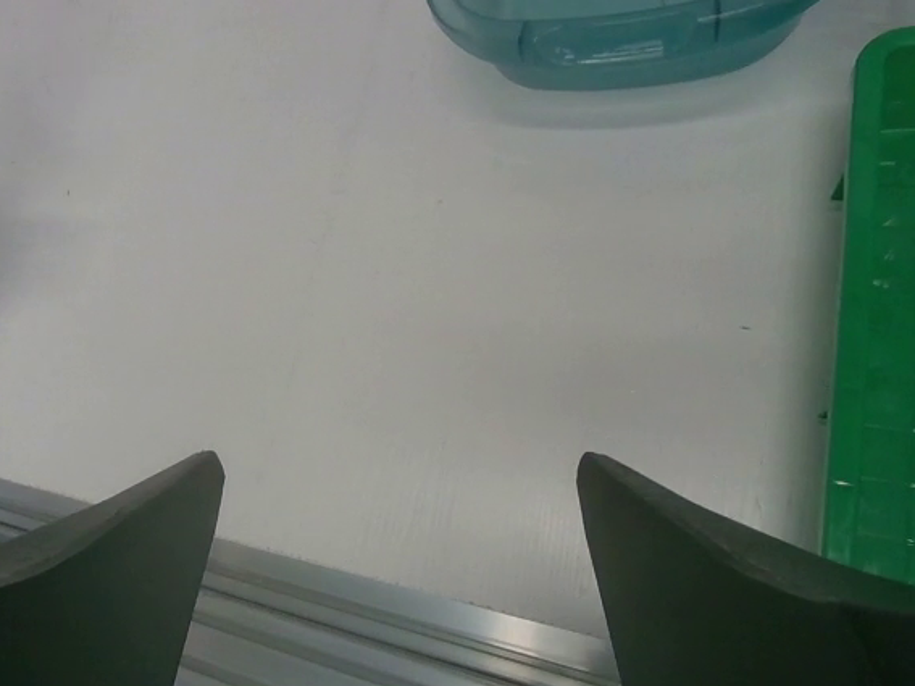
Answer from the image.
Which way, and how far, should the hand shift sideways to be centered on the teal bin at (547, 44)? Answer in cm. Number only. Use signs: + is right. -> 8.4
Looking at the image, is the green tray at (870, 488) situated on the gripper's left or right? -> right
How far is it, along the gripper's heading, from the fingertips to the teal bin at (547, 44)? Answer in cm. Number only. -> 30.6
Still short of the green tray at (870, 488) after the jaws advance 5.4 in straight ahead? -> Nope
